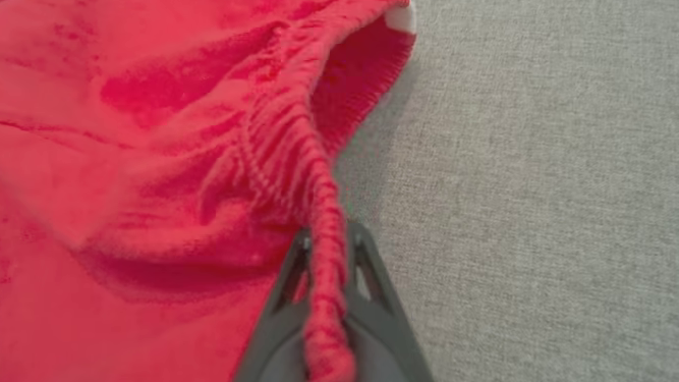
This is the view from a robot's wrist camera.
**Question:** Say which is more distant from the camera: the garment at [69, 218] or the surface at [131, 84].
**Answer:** The surface at [131, 84].

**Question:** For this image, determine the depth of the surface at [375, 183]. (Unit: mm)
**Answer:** Roughly 200 mm.

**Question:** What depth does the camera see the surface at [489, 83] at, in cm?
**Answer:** Roughly 22.1 cm.

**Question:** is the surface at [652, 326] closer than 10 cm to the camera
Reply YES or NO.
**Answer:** NO.

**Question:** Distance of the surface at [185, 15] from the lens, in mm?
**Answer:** Roughly 210 mm.

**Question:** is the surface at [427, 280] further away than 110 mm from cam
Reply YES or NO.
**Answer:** YES.

